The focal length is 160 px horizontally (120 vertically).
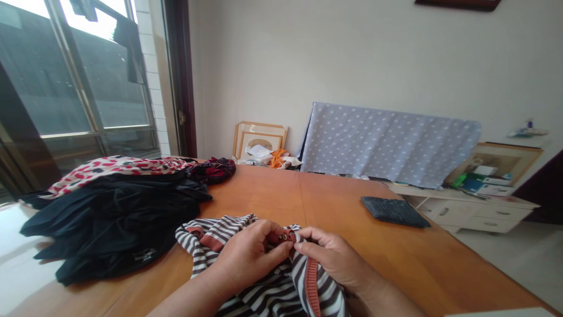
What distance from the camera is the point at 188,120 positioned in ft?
4.341

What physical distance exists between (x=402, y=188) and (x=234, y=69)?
1.999 meters

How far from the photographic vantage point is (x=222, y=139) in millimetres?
1581

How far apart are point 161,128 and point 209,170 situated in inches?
43.94

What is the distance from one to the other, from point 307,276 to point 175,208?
1.136 ft

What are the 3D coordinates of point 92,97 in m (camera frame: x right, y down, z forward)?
(-2.248, -0.948, 1.947)

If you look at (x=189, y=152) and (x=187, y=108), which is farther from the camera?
(x=189, y=152)

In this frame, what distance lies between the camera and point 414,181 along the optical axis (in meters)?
1.543

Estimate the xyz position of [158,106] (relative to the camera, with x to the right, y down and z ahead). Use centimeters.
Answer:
(-97.4, -53.9, 130.3)

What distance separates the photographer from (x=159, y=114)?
1.330m

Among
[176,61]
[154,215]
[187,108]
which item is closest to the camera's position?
[154,215]

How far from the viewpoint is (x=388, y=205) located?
584mm

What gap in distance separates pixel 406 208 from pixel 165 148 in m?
1.716

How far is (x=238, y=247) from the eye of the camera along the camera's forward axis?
229mm

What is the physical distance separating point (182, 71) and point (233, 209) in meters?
1.307

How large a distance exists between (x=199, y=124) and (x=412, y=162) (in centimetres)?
193.6

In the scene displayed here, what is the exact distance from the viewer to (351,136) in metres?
1.370

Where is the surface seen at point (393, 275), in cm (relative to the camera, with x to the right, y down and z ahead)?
(22.8, 31.9, 32.3)

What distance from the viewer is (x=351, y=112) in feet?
4.197

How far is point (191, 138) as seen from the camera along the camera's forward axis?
141.3cm

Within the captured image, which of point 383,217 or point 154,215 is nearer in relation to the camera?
point 154,215

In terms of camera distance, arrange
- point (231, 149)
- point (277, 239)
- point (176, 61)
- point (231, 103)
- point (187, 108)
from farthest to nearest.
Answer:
point (231, 149) > point (231, 103) > point (187, 108) > point (176, 61) > point (277, 239)

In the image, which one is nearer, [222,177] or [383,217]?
[383,217]
